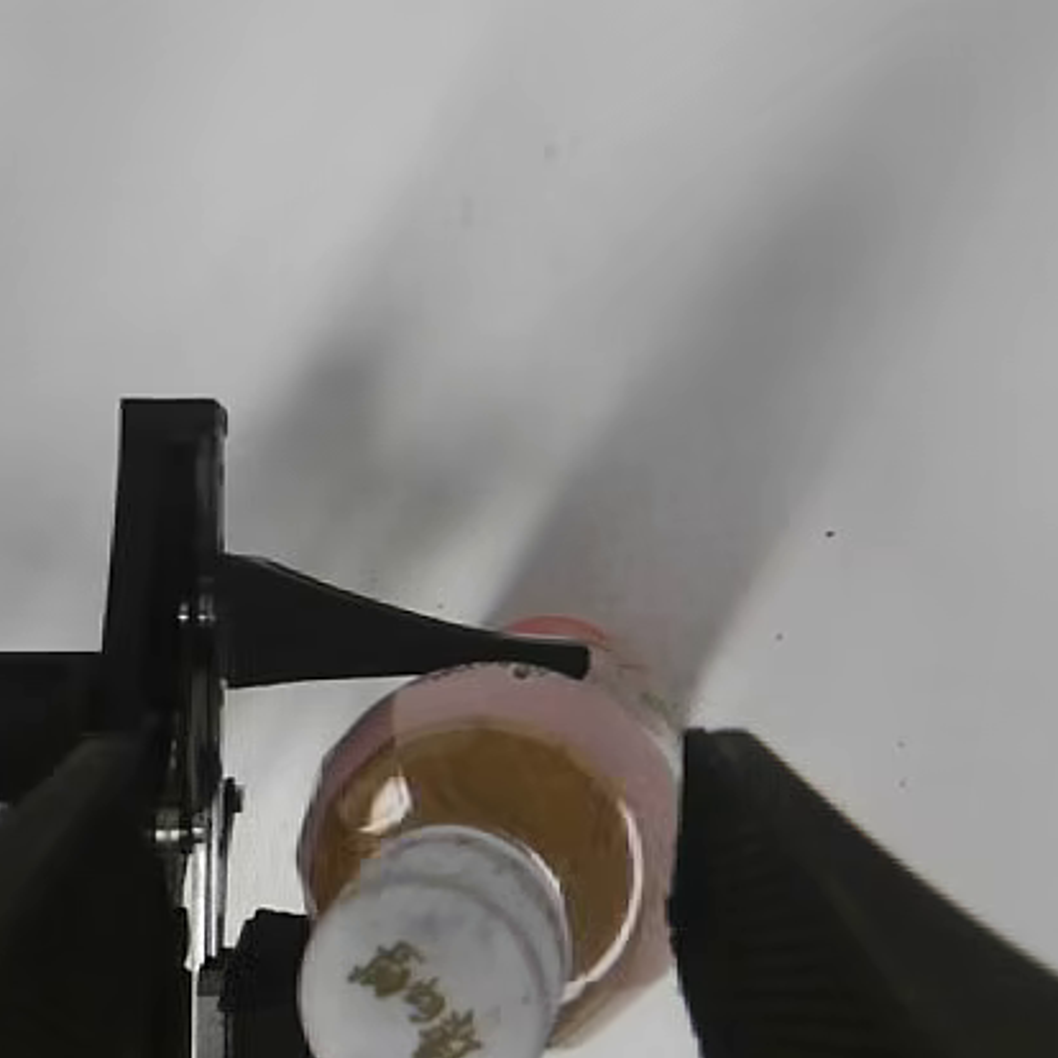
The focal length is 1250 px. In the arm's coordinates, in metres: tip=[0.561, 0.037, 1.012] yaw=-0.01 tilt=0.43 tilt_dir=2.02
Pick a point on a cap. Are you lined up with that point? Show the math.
Cap: pixel (438, 997)
Where the gripper would land: (510, 698)
Offset right in the picture: about -0.003 m
Offset up in the picture: about -0.027 m
Picture right, in the arm's axes = (cos(yaw), sin(yaw)) = (cos(-0.01), sin(-0.01)) = (1.000, -0.010)
Picture up, in the arm's axes = (-sin(yaw), cos(yaw)) = (0.010, 1.000)
Move = offset right * picture right + offset up * picture up = -0.003 * (1.000, -0.010) + (-0.027) * (0.010, 1.000) = (-0.003, -0.027) m
Goal = tip + move = (0.561, 0.037) + (-0.003, -0.027) = (0.558, 0.010) m
Length of the move = sqrt((-0.003)^2 + (-0.027)^2) = 0.027 m
Lined up (within 0.02 m)? 0.027 >= 0.02, so no
